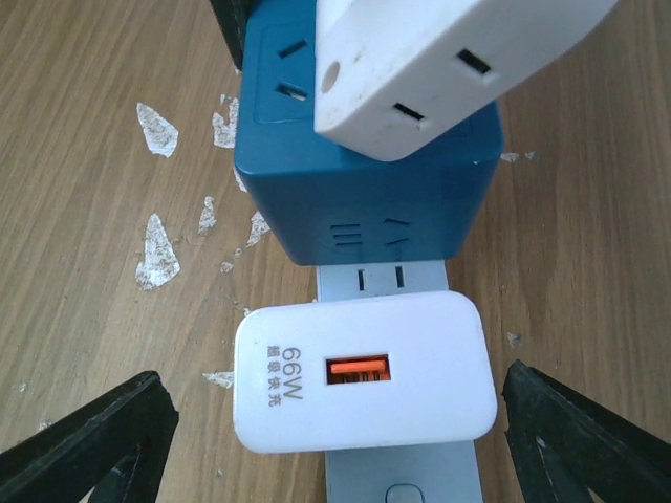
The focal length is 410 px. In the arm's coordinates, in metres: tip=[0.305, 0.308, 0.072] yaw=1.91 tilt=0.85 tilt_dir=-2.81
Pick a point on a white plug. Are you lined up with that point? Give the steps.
White plug: pixel (366, 385)
Spot straight below the gripper: (339, 394)
Offset right in the image ≈ 0.005 m
Offset up in the image ≈ 0.000 m
Image right, in the arm's axes = (cos(yaw), sin(yaw)) = (cos(1.91), sin(1.91)) = (-0.333, 0.943)
Image up, in the arm's axes = (-sin(yaw), cos(yaw)) = (-0.943, -0.333)
Move = offset right · image right + offset up · image up = 0.005 · (-0.333, 0.943) + 0.000 · (-0.943, -0.333) = (-0.002, 0.005) m
New position = tip + move = (0.305, 0.308) + (-0.002, 0.005) = (0.303, 0.313) m
Distance to move = √((-0.002)² + 0.005²) = 0.005 m
Lined up (within 0.02 m)? 0.005 < 0.02, so yes
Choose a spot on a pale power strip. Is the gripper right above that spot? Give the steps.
Pale power strip: pixel (398, 281)
Spot straight below the gripper: (339, 394)
Offset right in the image ≈ 0.021 m
Offset up in the image ≈ 0.037 m
Image right, in the arm's axes = (cos(yaw), sin(yaw)) = (cos(1.91), sin(1.91)) = (-0.333, 0.943)
Image up, in the arm's axes = (-sin(yaw), cos(yaw)) = (-0.943, -0.333)
Move = offset right · image right + offset up · image up = 0.021 · (-0.333, 0.943) + 0.037 · (-0.943, -0.333) = (-0.042, 0.007) m
New position = tip + move = (0.305, 0.308) + (-0.042, 0.007) = (0.263, 0.315) m
Distance to move = √((-0.042)² + 0.007²) = 0.043 m
Lined up (within 0.02 m)? 0.043 ≥ 0.02, so no
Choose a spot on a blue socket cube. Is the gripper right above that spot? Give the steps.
Blue socket cube: pixel (367, 193)
Spot straight below the gripper: (339, 394)
Offset right in the image ≈ 0.007 m
Offset up in the image ≈ 0.043 m
Image right, in the arm's axes = (cos(yaw), sin(yaw)) = (cos(1.91), sin(1.91)) = (-0.333, 0.943)
Image up, in the arm's axes = (-sin(yaw), cos(yaw)) = (-0.943, -0.333)
Move = offset right · image right + offset up · image up = 0.007 · (-0.333, 0.943) + 0.043 · (-0.943, -0.333) = (-0.043, -0.008) m
New position = tip + move = (0.305, 0.308) + (-0.043, -0.008) = (0.262, 0.300) m
Distance to move = √((-0.043)² + (-0.008)²) = 0.044 m
Lined up (within 0.02 m)? 0.044 ≥ 0.02, so no
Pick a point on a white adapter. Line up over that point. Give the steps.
White adapter: pixel (451, 53)
Spot straight below the gripper: (339, 394)
Offset right in the image ≈ 0.015 m
Offset up in the image ≈ 0.038 m
Image right, in the arm's axes = (cos(yaw), sin(yaw)) = (cos(1.91), sin(1.91)) = (-0.333, 0.943)
Image up, in the arm's axes = (-sin(yaw), cos(yaw)) = (-0.943, -0.333)
Move = offset right · image right + offset up · image up = 0.015 · (-0.333, 0.943) + 0.038 · (-0.943, -0.333) = (-0.041, 0.001) m
New position = tip + move = (0.305, 0.308) + (-0.041, 0.001) = (0.264, 0.309) m
Distance to move = √((-0.041)² + 0.001²) = 0.041 m
Lined up before the move (within 0.02 m)? 0.041 ≥ 0.02, so no
